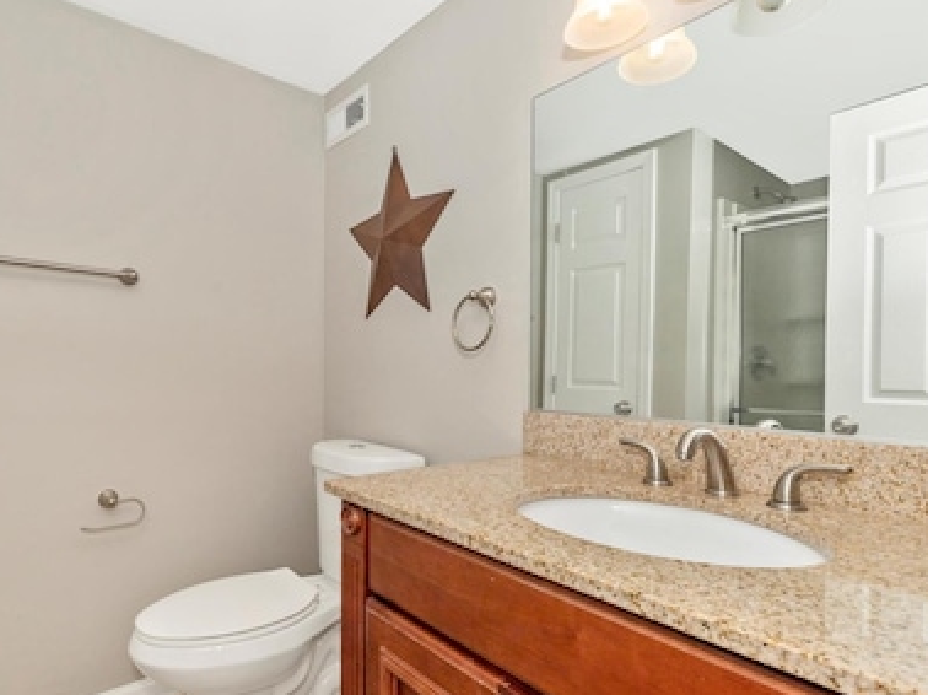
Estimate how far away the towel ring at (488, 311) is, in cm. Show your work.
Endpoints: (476, 288), (470, 354)
Real size ~ 17.3 cm
Apparent size = sqrt((476 - 470)**2 + (354 - 288)**2) = 66 px
Focal length ~ 570 px
Depth = focal length * real size / apparent size = 570 * 17.3 / 66 = 149.4 cm
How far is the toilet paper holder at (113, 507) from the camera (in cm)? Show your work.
Endpoints: (80, 530), (147, 505)
Real size ~ 21.6 cm
Apparent size = sqrt((147 - 80)**2 + (530 - 505)**2) = 72 px
Depth = focal length * real size / apparent size = 570 * 21.6 / 72 = 171.0 cm
